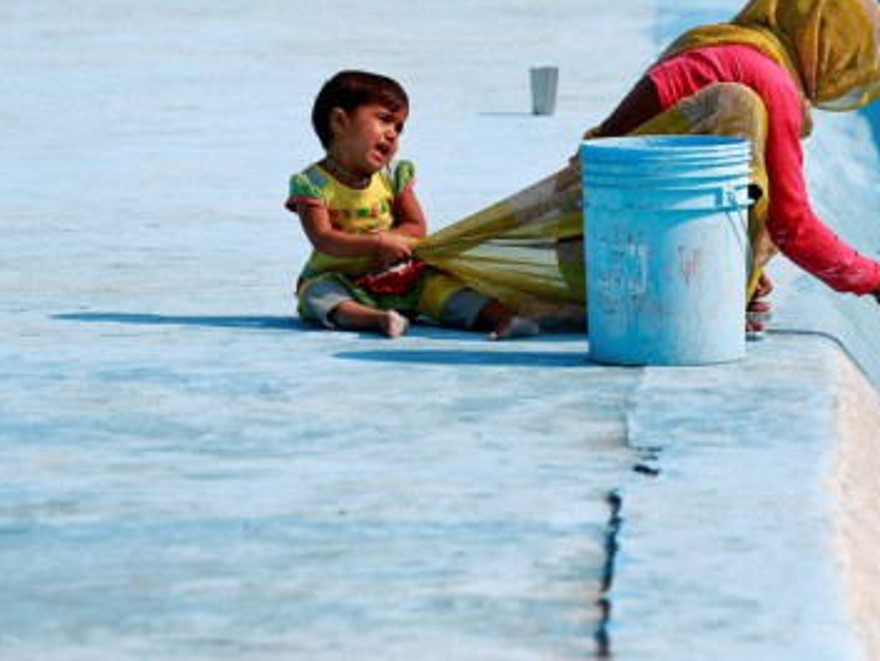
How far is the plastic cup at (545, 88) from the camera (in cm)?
2112.5
